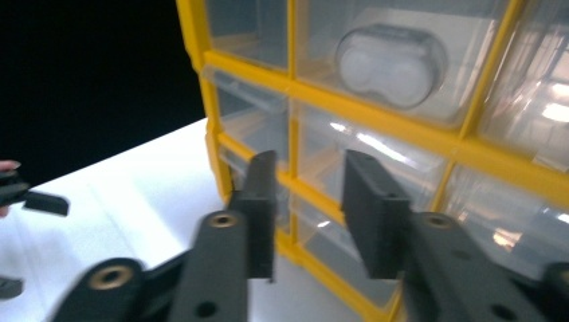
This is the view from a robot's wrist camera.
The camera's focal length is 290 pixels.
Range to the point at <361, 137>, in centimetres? Somewhere near 19.4 centimetres.
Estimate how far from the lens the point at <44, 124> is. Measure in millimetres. Estimated at 1006 millimetres.
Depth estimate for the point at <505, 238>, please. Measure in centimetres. The camera is 15.5 centimetres from the point at <505, 238>.
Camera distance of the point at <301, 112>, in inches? Somewhere near 8.8 inches.
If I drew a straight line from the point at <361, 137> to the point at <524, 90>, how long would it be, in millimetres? That's roughly 89 millimetres.
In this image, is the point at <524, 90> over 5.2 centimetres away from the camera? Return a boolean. true
